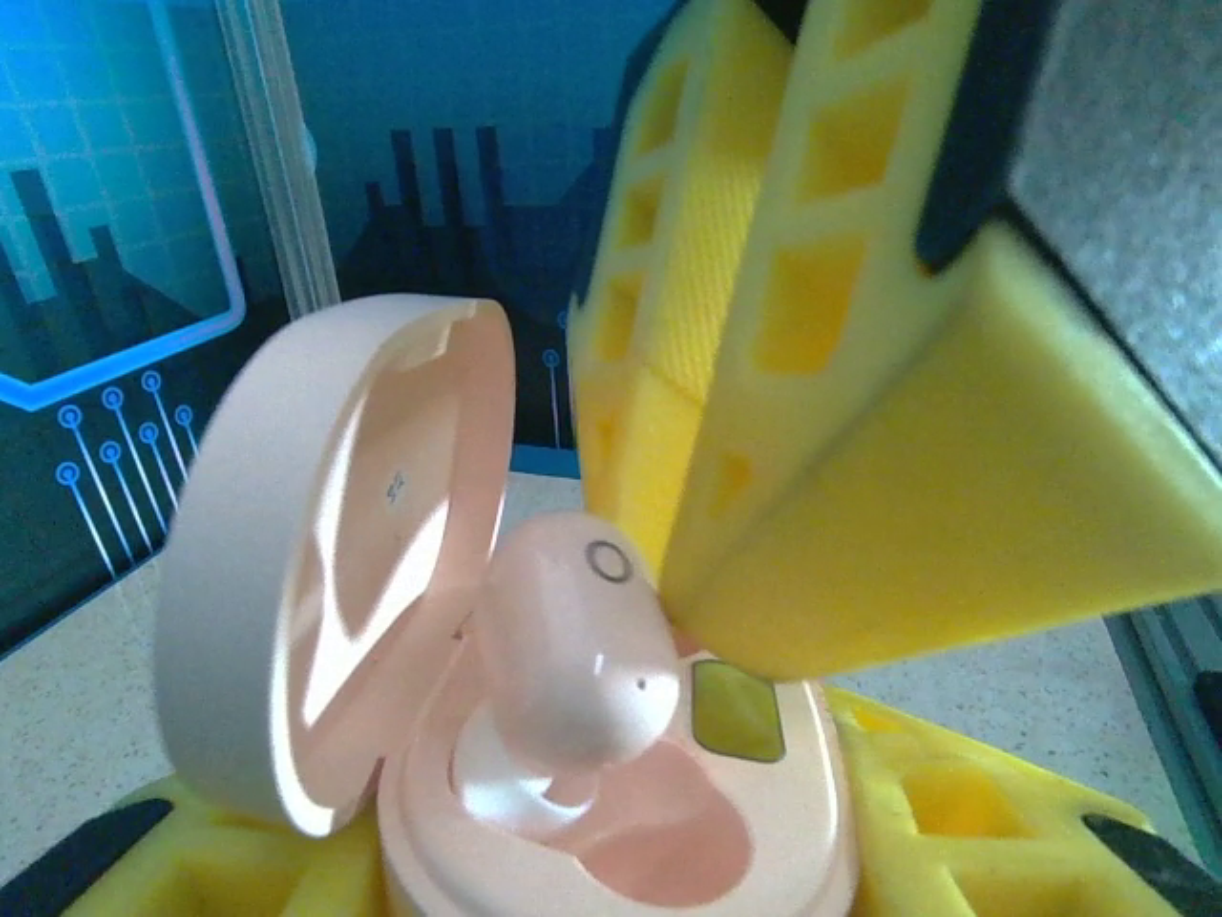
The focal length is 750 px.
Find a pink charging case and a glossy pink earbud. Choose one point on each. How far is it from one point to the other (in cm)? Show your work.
Pink charging case: at (774, 841), depth ≈ 6.4 cm
Glossy pink earbud: at (575, 660), depth ≈ 6.2 cm
Difference across the image ≈ 2.4 cm
Depth difference = 6.4 − 6.2 = 0.2 cm
Distance = √(difference across the image² + depth difference²) = √(2.4² + 0.2²) = 2.4 cm
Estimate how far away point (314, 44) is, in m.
0.651
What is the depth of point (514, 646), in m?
0.065
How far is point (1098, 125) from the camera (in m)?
0.038
